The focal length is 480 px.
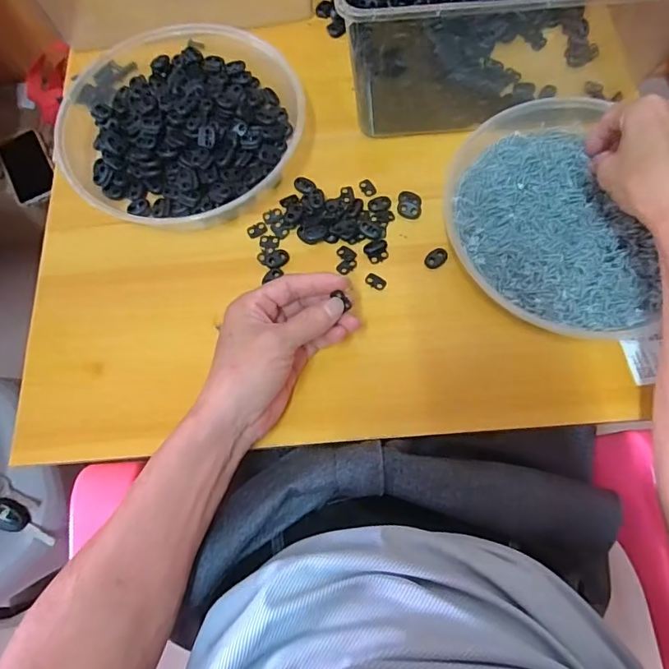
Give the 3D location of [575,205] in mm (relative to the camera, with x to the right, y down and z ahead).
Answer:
(217, -116, 429)

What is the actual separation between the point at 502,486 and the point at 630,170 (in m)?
0.253

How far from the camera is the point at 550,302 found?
1.316ft

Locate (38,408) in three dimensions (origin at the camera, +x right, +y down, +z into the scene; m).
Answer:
(-0.240, 0.060, 0.387)

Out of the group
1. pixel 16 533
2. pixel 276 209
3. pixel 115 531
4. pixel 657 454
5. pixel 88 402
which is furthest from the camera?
pixel 16 533

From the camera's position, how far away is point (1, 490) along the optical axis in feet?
1.860

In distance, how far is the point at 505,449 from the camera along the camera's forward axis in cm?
41.8

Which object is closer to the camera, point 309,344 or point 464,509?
point 464,509

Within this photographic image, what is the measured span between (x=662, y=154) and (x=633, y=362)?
16.3cm

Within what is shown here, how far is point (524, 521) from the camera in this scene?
35.8 centimetres

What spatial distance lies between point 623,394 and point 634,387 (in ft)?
0.039

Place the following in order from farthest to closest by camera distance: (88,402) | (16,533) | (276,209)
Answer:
(16,533) > (276,209) > (88,402)

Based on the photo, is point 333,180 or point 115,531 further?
point 333,180

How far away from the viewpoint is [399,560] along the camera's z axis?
0.296m

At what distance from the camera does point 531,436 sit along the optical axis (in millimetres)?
415

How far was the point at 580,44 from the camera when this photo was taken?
505 mm

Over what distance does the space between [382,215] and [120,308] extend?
247 mm

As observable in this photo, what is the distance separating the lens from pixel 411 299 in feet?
1.368

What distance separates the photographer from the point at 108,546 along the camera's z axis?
0.307 m

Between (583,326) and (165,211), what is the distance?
0.383 meters

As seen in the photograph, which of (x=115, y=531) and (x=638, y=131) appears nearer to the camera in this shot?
(x=115, y=531)

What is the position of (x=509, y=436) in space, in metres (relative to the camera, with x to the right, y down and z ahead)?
(0.153, 0.090, 0.418)

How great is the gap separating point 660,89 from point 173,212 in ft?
4.005
